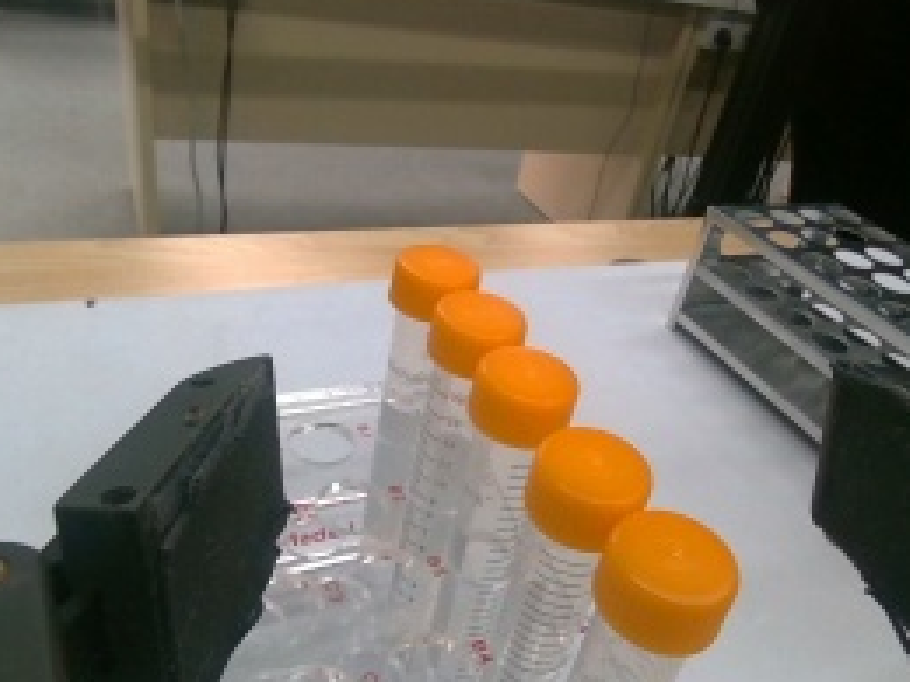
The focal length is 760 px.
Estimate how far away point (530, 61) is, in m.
1.585
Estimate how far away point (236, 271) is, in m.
0.439
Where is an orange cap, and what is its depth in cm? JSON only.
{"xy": [666, 585], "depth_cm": 11.2}
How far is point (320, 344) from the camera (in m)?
0.360
